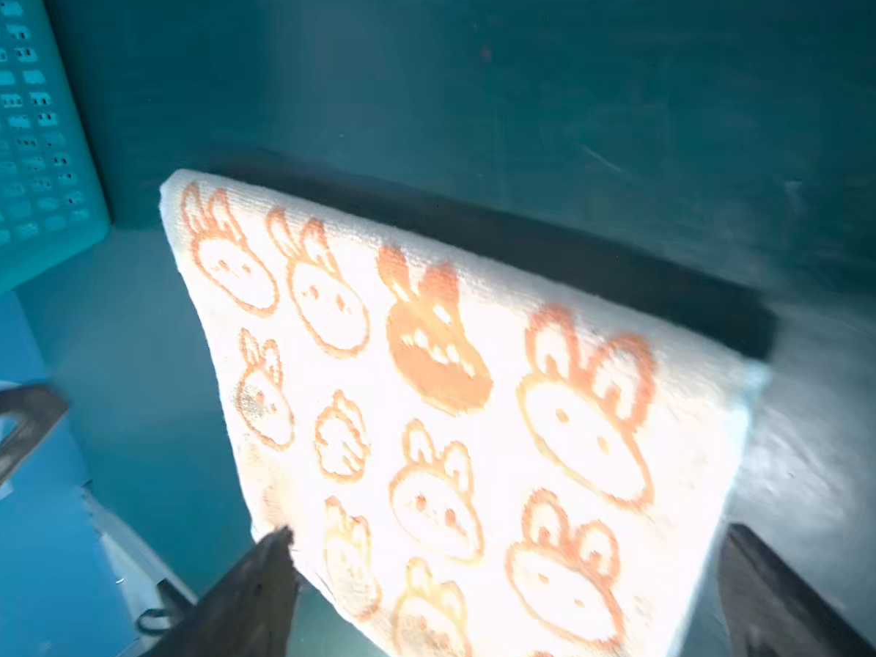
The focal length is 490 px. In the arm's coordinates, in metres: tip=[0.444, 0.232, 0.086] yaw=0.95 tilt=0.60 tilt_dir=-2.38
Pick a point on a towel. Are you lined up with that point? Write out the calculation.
Towel: pixel (457, 449)
Going straight down, the gripper lands at: (600, 411)
Error right in the image ~ -0.053 m
Error up in the image ~ -0.038 m
Image right, in the arm's axes = (cos(yaw), sin(yaw)) = (cos(0.95), sin(0.95)) = (0.582, 0.813)
Image up, in the arm's axes = (-sin(yaw), cos(yaw)) = (-0.813, 0.582)
Move = error right * image right + error up * image up = -0.053 * (0.582, 0.813) + (-0.038) * (-0.813, 0.582) = (0.000, -0.065) m
Target = tip + move = (0.444, 0.232) + (0.000, -0.065) = (0.444, 0.167) m
Length of the move = sqrt(0.000**2 + (-0.065)**2) = 0.065 m
Lined up (within 0.02 m)? 0.065 >= 0.02, so no
